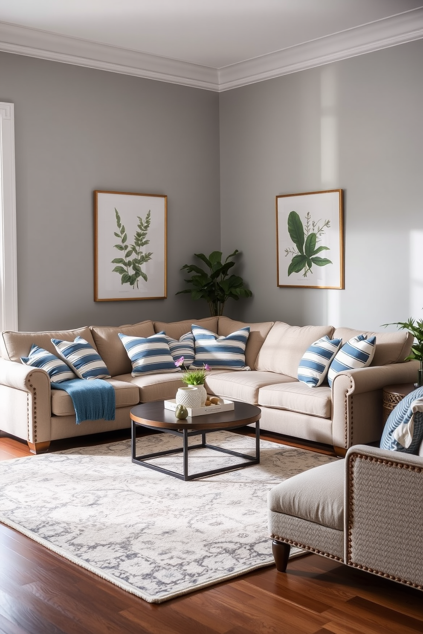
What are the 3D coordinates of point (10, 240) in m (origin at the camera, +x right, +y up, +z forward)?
(-1.74, 0.67, 5.93)

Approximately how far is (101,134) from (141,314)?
178 cm

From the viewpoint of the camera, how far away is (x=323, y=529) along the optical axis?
2922 millimetres

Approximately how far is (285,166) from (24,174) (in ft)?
8.13

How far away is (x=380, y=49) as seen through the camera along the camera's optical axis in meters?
5.78

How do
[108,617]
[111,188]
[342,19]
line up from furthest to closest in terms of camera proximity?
1. [111,188]
2. [342,19]
3. [108,617]

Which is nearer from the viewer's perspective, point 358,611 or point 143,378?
point 358,611

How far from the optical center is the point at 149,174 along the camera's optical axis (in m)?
6.86

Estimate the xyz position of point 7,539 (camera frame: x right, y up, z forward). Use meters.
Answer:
(-1.04, -1.13, 3.49)

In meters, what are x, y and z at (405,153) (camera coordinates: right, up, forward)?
(1.60, 1.35, 5.66)

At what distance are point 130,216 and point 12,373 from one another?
2.19m

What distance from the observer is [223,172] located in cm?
741

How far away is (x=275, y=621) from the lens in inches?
104

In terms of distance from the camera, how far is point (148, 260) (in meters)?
6.86

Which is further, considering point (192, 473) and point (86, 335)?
point (86, 335)

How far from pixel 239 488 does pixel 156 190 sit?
3.62m

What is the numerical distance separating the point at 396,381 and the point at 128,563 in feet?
8.95

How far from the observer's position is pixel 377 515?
273 centimetres

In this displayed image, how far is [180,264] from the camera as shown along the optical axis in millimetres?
7156

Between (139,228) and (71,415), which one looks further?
(139,228)

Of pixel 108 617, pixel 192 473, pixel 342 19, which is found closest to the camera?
pixel 108 617

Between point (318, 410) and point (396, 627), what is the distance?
96.7 inches

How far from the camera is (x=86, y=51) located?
620 centimetres
